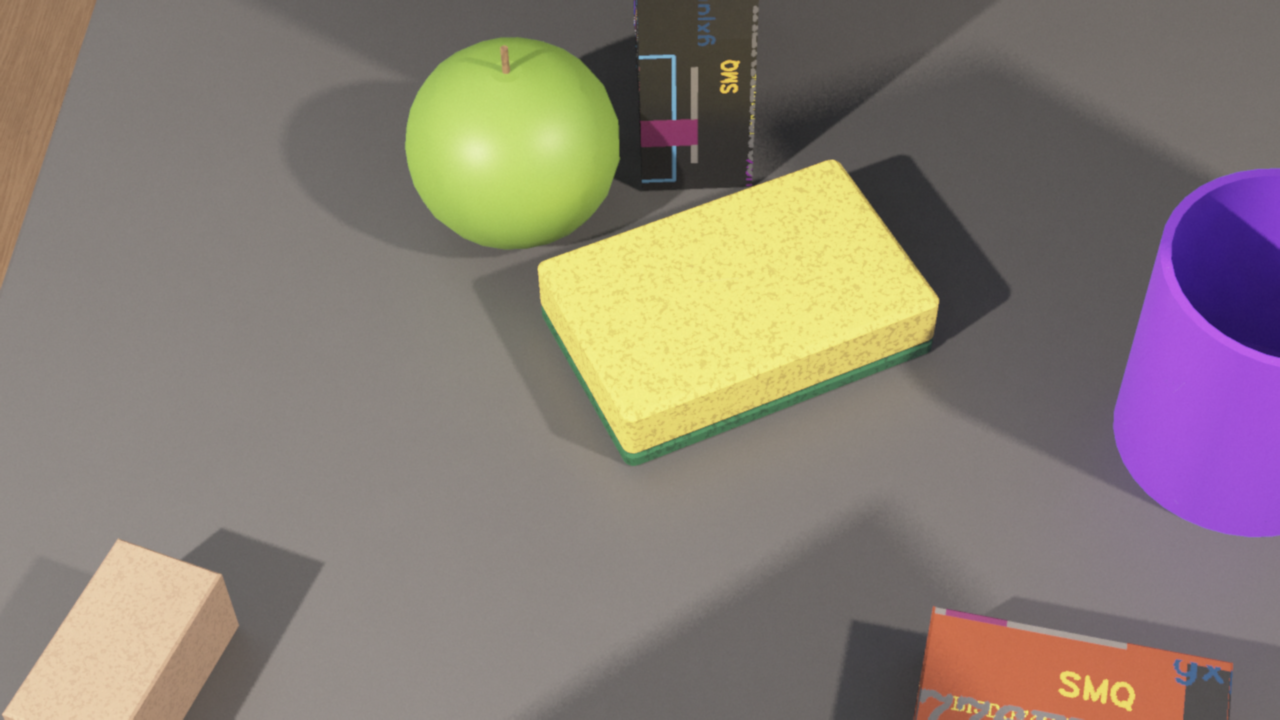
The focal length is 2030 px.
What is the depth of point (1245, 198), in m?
0.606
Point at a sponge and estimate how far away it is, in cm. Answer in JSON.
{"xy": [735, 310], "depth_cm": 64.2}
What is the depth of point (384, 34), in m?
0.763
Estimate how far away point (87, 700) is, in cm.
55.5
